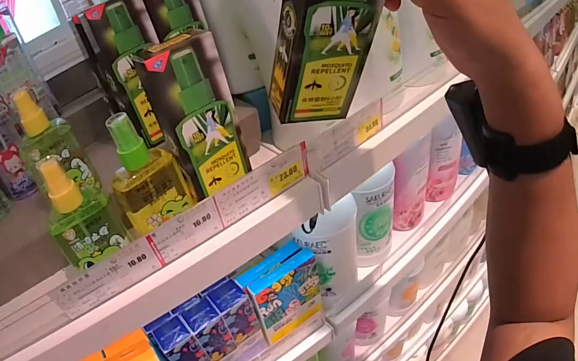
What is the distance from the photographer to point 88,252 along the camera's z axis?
0.253 meters

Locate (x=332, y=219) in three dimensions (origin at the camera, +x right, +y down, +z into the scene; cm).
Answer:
(5.4, 4.6, 44.8)

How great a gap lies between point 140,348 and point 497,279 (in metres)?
0.382

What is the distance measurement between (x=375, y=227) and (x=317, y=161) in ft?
0.739

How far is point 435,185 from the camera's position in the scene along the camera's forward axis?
650 millimetres

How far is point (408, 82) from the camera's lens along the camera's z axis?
1.431 ft

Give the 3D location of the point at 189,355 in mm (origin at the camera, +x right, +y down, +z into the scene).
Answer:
(-109, 208, 389)

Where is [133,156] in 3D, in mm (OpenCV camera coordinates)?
(-117, -19, 262)

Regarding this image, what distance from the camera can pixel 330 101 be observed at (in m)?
0.267

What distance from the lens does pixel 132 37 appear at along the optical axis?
11.70 inches

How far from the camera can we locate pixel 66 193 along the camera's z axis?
23.2 cm

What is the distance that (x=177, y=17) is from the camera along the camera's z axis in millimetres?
324

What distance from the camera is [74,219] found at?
9.43 inches

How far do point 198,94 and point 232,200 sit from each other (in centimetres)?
9.2

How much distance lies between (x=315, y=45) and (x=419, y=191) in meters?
0.434

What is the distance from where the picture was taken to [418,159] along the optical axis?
0.550m
